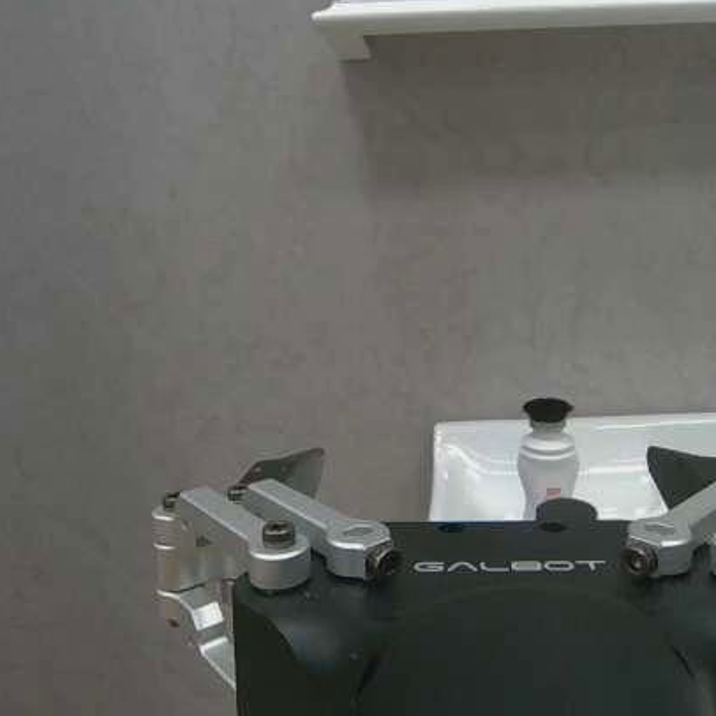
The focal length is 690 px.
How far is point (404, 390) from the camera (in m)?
0.707
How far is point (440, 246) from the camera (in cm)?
68.5
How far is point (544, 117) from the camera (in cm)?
66.7
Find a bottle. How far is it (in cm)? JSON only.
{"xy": [549, 461], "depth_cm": 47.7}
